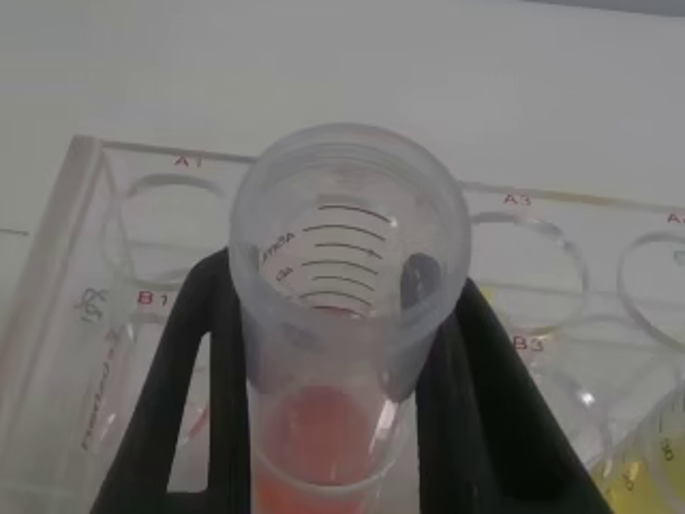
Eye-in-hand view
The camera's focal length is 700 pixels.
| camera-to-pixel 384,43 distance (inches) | 11.7 |
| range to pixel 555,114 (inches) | 11.1 |
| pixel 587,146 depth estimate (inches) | 10.8 |
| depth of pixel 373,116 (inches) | 10.7 |
